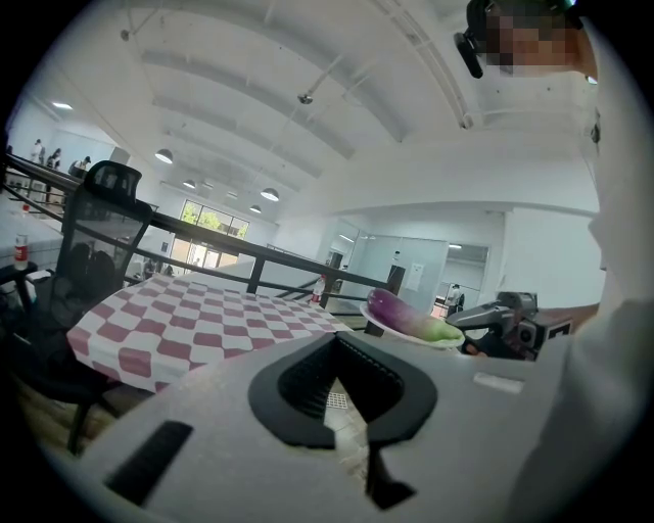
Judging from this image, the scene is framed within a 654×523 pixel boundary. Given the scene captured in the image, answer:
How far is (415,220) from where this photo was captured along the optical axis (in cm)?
377.1

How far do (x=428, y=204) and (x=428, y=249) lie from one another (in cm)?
212.1

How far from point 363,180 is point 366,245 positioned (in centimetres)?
262.4

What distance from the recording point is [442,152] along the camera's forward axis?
1.797 meters

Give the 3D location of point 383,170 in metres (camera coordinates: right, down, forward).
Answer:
(1.009, -1.751, 2.658)

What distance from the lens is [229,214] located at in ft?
18.515

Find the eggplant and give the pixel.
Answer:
(403,315)

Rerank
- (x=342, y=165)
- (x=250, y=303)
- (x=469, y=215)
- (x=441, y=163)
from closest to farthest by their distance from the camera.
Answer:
1. (x=250, y=303)
2. (x=441, y=163)
3. (x=469, y=215)
4. (x=342, y=165)

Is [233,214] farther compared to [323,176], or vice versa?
[233,214]

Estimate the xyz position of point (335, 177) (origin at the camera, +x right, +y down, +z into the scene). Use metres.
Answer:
(0.117, -2.273, 3.912)

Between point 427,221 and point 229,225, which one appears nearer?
point 427,221

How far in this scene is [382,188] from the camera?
2.582m

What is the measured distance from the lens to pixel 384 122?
2.134 meters

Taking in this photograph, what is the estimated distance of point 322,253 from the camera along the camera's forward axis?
4.228 m

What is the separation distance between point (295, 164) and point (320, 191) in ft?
3.914

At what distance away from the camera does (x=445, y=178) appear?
1.736 metres

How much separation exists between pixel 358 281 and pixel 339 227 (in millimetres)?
3459

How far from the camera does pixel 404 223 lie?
423.6 cm
